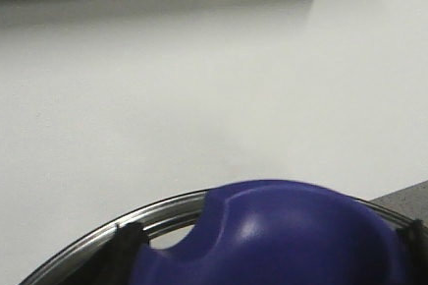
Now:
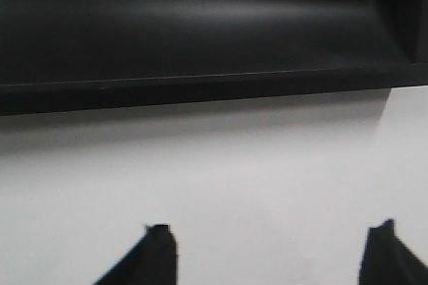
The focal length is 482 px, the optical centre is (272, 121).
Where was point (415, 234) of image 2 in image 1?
[355, 131]
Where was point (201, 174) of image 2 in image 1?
[95, 71]
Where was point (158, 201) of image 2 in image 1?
[42, 107]
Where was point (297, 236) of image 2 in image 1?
[223, 140]
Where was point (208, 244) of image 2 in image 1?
[115, 154]
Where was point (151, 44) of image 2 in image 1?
out of view
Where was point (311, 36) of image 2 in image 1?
out of view
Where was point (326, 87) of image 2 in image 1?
out of view
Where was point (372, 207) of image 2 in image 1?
[307, 105]
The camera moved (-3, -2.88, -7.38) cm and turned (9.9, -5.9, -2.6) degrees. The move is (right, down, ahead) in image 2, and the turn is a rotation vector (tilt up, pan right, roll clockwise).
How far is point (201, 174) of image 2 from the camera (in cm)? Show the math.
Match in image 1: (95, 71)
Lens distortion: small
Corrected for the turn = (95, 71) rotated by (-9.9, 5.9, 2.6) degrees = (151, 148)
Shift in x = 151 - 201 = -50 px
Pixels from centre = 151 - 272 = -121 px
Depth = (focal length * move right - pixels from centre * move ahead) / shift = (482 * (-3) - (-121) * (-7.38)) / (-50) = (-1446 - 892.98) / (-50) = -2338.98 / (-50) = 46.8 cm
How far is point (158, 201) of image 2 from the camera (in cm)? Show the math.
Match in image 1: (42, 107)
Lens distortion: small
Corrected for the turn = (42, 107) rotated by (-9.9, 5.9, 2.6) degrees = (98, 181)
Shift in x = 98 - 158 = -60 px
Pixels from centre = 98 - 272 = -174 px
Depth = (focal length * move right - pixels from centre * move ahead) / shift = (482 * (-3) - (-174) * (-7.38)) / (-60) = (-1446 - 1284.12) / (-60) = -2730.12 / (-60) = 45.5 cm
